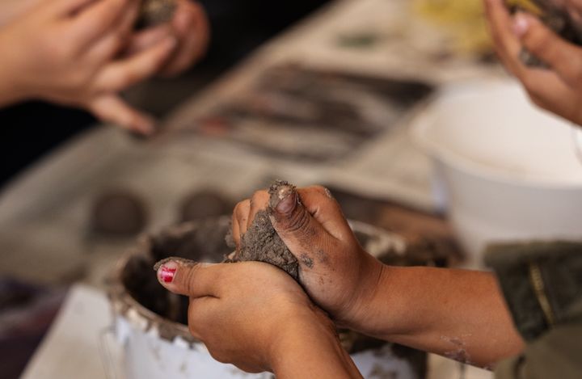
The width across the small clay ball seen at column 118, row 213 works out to 2.2 inches.
